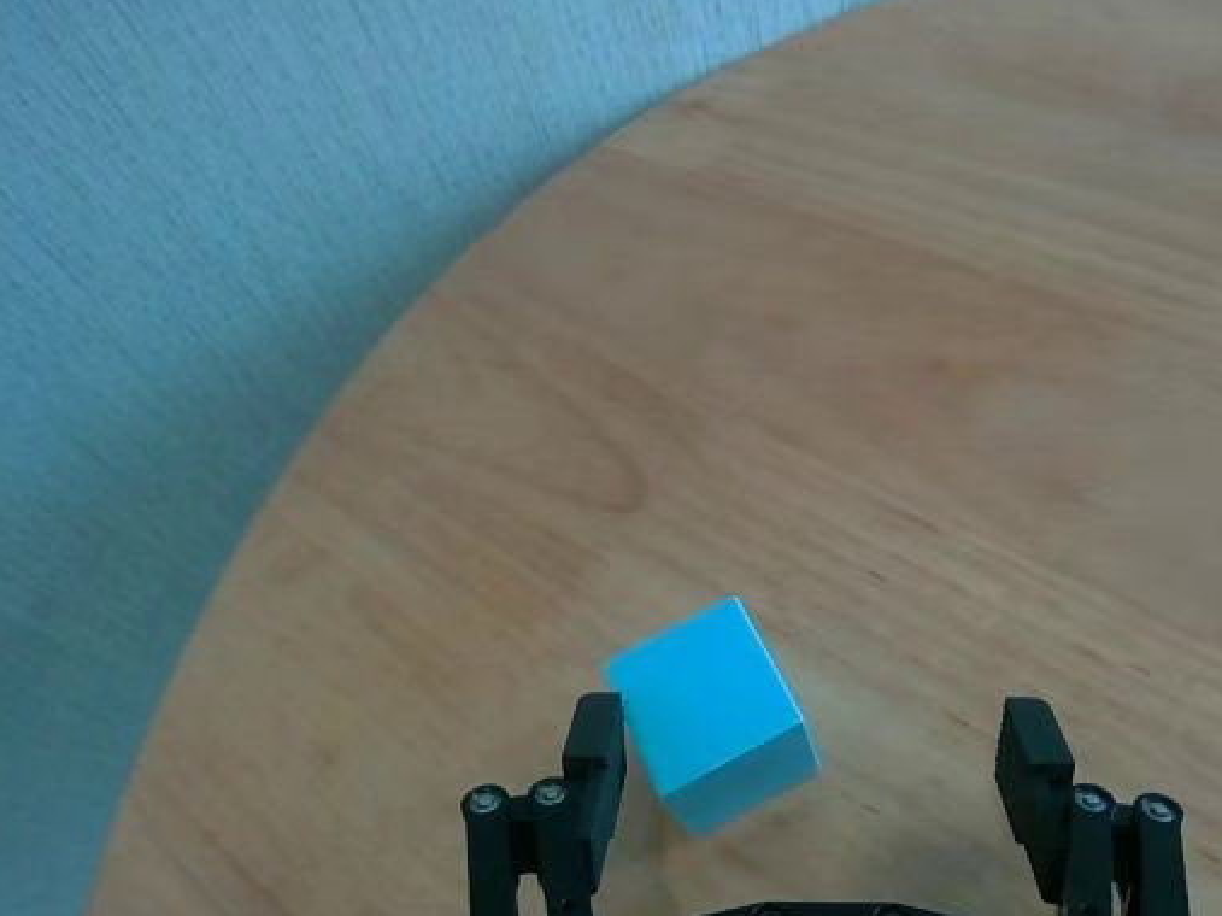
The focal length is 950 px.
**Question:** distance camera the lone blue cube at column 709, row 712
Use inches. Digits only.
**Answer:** 7

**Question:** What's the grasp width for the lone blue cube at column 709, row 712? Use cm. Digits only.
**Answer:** 3

